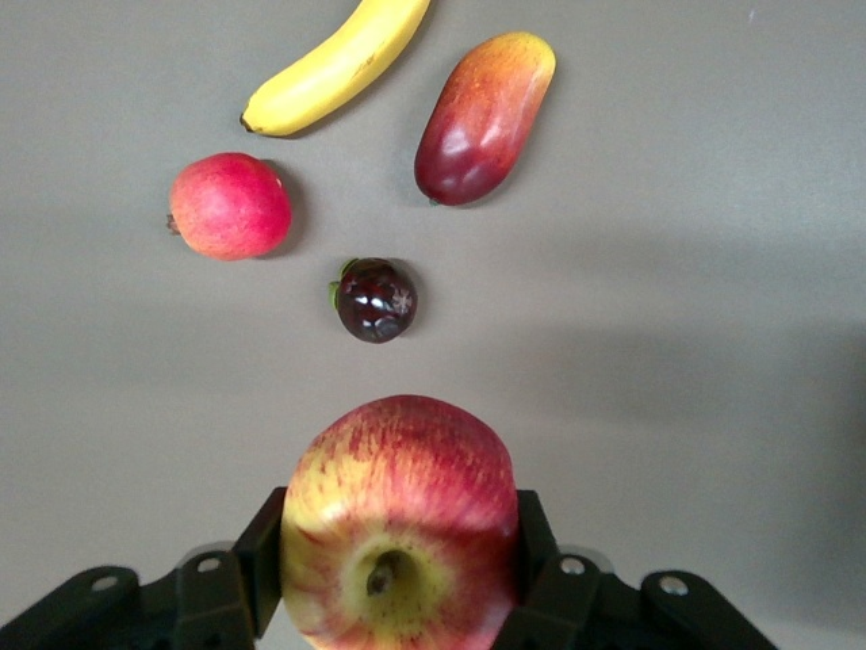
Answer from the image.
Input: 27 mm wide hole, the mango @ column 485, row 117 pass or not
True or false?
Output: False
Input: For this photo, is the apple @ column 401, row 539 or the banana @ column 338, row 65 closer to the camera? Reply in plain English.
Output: Between the apple @ column 401, row 539 and the banana @ column 338, row 65, the one more in the foreground is the apple.
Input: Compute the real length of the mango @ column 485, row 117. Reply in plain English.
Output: The object referred to as the mango @ column 485, row 117 is roughly 115 mm long.
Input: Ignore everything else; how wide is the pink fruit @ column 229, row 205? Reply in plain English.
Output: The span of the pink fruit @ column 229, row 205 from edge to edge is 79 mm.
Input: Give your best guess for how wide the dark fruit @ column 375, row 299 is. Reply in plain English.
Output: From the image, the width of the dark fruit @ column 375, row 299 is estimated at 60 mm.
